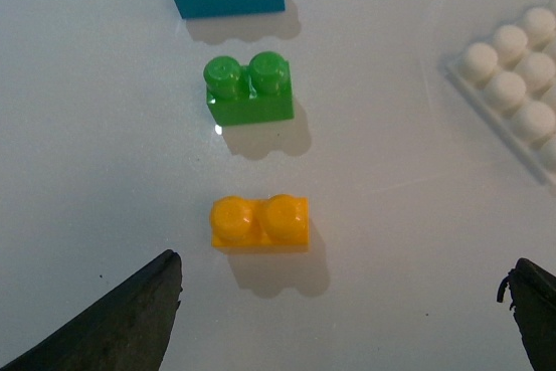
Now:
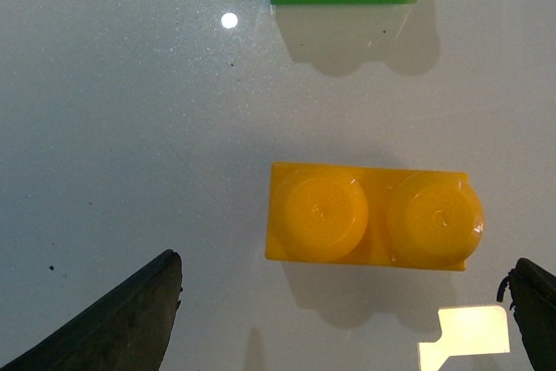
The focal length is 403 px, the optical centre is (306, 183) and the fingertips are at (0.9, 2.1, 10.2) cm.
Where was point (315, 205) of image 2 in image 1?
[227, 212]
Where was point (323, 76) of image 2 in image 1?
[248, 161]
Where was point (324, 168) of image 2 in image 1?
[232, 197]
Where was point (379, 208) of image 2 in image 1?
[262, 214]
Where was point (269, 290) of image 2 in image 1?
[224, 280]
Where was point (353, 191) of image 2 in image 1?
[244, 204]
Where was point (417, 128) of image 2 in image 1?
[300, 181]
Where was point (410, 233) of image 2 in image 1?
[269, 221]
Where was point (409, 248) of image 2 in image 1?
[270, 229]
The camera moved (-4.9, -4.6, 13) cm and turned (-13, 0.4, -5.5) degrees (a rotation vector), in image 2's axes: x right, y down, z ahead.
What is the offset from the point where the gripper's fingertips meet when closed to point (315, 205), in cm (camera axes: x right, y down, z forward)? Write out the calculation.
Match in image 1: (227, 212)
Lens distortion: small
Corrected for the turn = (227, 212) rotated by (13, -0.4, 5.5) degrees = (225, 112)
Parallax in y = 112 − 205 = -93 px
Pixels from centre = 112 − 183 = -71 px
Depth = (focal length × move down − pixels from centre × move ahead) ÷ parallax = (403 × (-4.6) − (-71) × 13) ÷ (-93) = (-1853.8 − (-923)) ÷ (-93) = -930.8 ÷ (-93) = 10.0 cm
Right of the camera = (x − centre x) × depth ÷ focal length = (315 − 306) × 10.0 ÷ 403 = 0.2 cm
Down from the camera = (y − centre y) × depth ÷ focal length = (205 − 183) × 10.0 ÷ 403 = 0.5 cm
From the fingertips = (right, down, depth) − fingertips = (0.2, 0.5, 10.0) − (0.9, 2.1, 10.2) = (-0.7, -1.6, -0.2) cm
Between the fingers? maybe
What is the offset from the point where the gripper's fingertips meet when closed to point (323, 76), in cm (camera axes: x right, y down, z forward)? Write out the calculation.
Match in image 1: (248, 161)
Lens distortion: small
Corrected for the turn = (248, 161) rotated by (13, -0.4, 5.5) degrees = (250, 61)
Parallax in x = 250 − 323 = -73 px
Pixels from centre = 250 − 306 = -56 px
Depth = (focal length × move right − pixels from centre × move ahead) ÷ parallax = (403 × (-4.9) − (-56) × 13) ÷ (-73) = (-1974.7 − (-728)) ÷ (-73) = -1246.7 ÷ (-73) = 17.1 cm
Right of the camera = (x − centre x) × depth ÷ focal length = (323 − 306) × 17.1 ÷ 403 = 0.7 cm
Down from the camera = (y − centre y) × depth ÷ focal length = (76 − 183) × 17.1 ÷ 403 = -4.5 cm
From the fingertips = (right, down, depth) − fingertips = (0.7, -4.5, 17.1) − (0.9, 2.1, 10.2) = (-0.2, -6.6, 6.9) cm
Between the fingers? no
